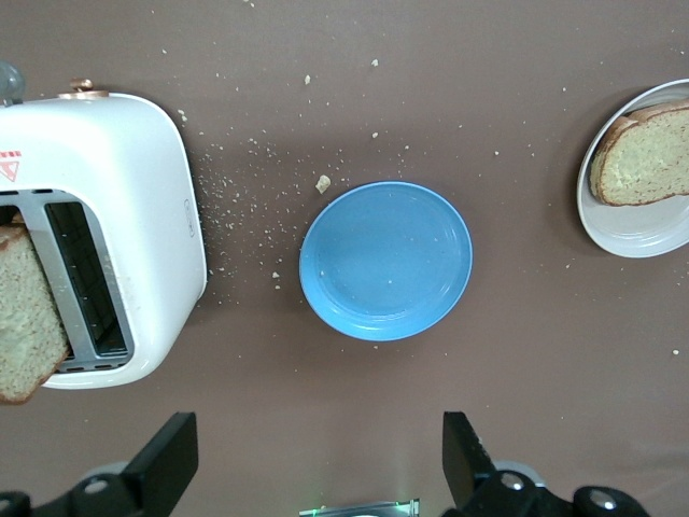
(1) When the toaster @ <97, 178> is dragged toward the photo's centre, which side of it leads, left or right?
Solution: right
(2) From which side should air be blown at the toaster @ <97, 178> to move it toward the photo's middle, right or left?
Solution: left
